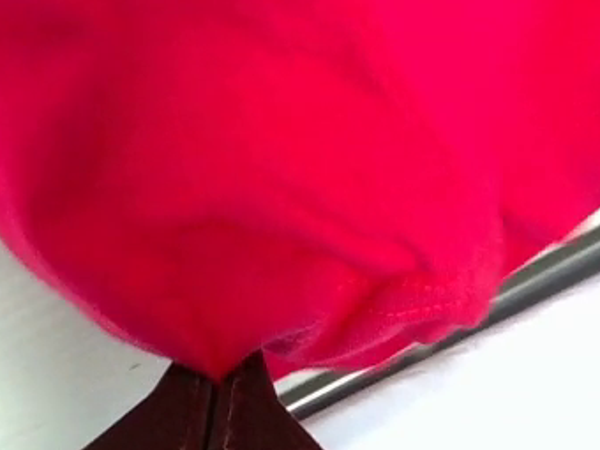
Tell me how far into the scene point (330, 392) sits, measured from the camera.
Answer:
21.1 centimeters
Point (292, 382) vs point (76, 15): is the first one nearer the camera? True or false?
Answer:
false
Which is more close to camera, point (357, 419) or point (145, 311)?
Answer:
point (145, 311)
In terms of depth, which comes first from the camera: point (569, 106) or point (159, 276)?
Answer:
point (159, 276)
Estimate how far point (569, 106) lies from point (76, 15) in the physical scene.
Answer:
11.5 centimeters
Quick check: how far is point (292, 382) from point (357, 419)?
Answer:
3.1 centimeters
